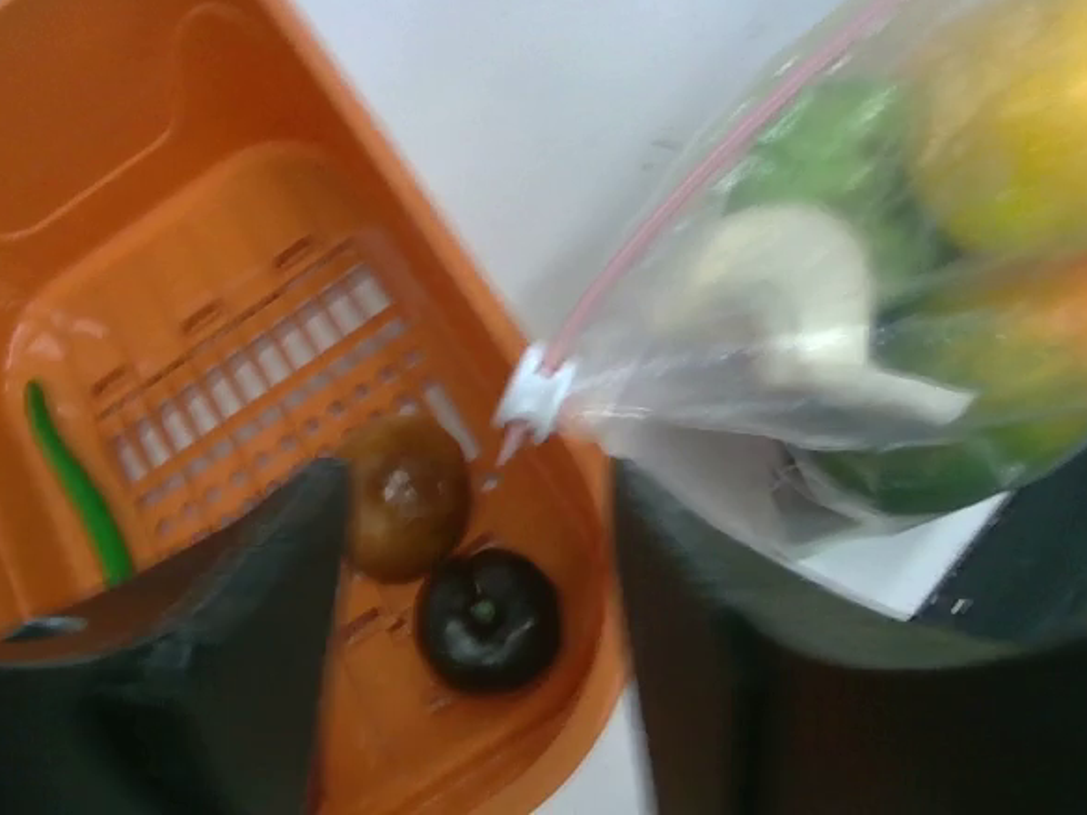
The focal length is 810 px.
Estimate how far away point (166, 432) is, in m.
0.449
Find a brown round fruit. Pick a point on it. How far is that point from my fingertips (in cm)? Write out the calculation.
Where the fingertips would meet: pixel (477, 474), depth ≈ 14.9 cm
Brown round fruit: pixel (408, 490), depth ≈ 37.3 cm
Forward = object depth - fingertip depth = 37.3 - 14.9 = 22.4 cm
Right of the fingertips ≈ -3.4 cm
Down from the fingertips ≈ 3.5 cm
Total distance = sqrt(forward^2 + right^2 + down^2) = sqrt(22.4^2 + (-3.4)^2 + 3.5^2) = 22.9 cm
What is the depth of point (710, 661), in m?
0.083
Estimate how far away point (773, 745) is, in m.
0.066
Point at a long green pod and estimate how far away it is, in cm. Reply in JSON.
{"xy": [77, 482], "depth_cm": 43.8}
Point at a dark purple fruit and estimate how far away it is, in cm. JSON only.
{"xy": [486, 620], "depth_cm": 31.9}
